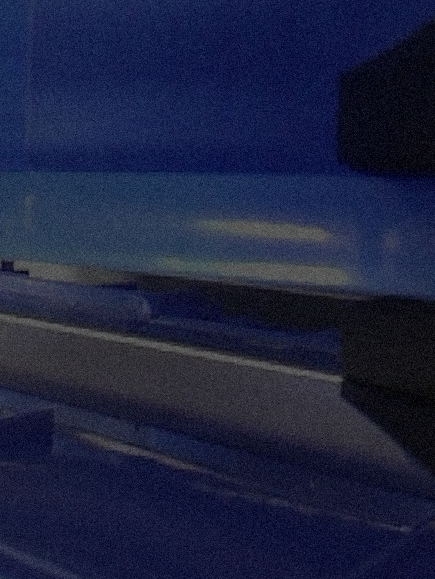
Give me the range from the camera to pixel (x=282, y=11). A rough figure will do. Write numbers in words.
Twenty-nine centimetres.
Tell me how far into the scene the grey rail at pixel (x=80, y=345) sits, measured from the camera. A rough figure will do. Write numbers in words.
Thirty-seven centimetres.
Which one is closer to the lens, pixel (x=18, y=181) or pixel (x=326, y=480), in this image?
Pixel (x=18, y=181).
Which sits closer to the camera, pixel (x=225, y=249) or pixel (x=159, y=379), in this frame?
Pixel (x=225, y=249).
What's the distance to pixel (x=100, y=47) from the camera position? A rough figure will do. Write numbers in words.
Thirty-two centimetres.
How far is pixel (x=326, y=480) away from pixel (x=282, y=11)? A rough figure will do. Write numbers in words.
Seventeen centimetres.
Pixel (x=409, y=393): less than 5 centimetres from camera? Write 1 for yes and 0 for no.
0
